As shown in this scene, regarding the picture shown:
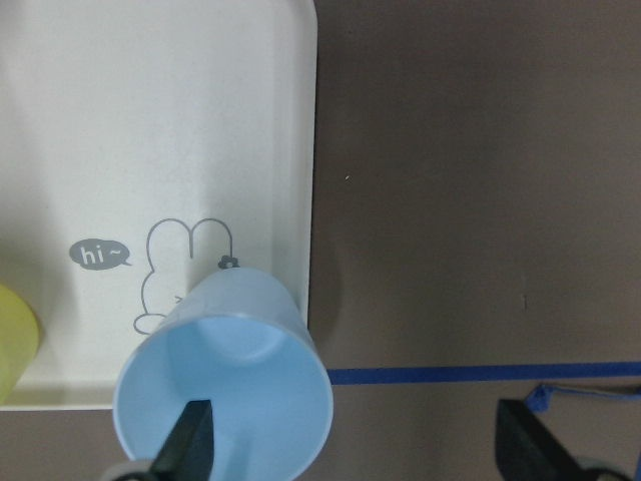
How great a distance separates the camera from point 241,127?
0.22m

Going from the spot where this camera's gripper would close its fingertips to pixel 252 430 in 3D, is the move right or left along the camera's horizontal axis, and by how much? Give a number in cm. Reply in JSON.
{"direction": "left", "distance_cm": 4.3}

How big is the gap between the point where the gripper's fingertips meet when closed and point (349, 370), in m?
0.10

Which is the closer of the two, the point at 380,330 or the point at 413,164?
the point at 413,164

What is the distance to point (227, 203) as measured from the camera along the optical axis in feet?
0.76

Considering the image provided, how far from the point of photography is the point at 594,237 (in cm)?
25.6

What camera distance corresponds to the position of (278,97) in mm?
219

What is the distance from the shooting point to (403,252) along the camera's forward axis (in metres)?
0.25

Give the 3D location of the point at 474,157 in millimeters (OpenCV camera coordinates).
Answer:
(77, -43, 237)

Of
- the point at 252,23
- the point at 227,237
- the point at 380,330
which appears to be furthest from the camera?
the point at 380,330

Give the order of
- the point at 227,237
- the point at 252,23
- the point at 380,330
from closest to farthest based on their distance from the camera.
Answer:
the point at 252,23, the point at 227,237, the point at 380,330

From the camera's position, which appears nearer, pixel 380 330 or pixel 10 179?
pixel 10 179

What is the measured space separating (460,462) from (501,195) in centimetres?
16.6

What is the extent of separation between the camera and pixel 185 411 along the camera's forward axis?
135mm

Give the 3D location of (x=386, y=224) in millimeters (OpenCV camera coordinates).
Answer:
(33, -9, 243)

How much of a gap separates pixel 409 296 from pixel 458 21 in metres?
0.14

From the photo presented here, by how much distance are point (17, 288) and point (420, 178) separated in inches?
8.27

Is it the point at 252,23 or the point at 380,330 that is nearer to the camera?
the point at 252,23

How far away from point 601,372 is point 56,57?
1.104ft

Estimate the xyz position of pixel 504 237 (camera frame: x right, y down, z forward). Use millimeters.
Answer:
(98, -2, 251)

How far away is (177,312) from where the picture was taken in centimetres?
17.9

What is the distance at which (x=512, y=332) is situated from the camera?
266 mm

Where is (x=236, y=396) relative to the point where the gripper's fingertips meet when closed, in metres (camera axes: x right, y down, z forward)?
(-0.054, 0.017, 0.065)

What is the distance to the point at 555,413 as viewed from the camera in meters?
0.28

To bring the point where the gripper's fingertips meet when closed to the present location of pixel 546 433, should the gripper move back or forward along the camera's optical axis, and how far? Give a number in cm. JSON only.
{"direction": "back", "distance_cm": 3.8}

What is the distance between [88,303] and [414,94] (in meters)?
0.19

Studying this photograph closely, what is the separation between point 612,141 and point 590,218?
0.04m
